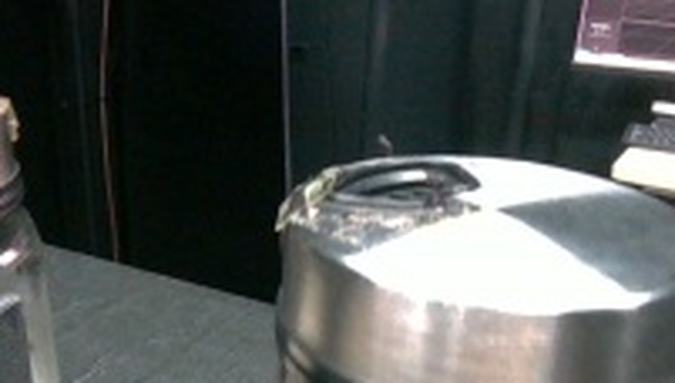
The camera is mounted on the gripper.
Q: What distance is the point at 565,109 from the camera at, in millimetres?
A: 1837
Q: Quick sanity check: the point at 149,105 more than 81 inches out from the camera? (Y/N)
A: N
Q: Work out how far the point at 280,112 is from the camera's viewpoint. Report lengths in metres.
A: 1.159
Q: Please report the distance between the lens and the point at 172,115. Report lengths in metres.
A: 1.283
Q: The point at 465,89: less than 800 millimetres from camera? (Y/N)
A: N
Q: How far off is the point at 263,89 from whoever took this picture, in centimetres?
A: 116.2
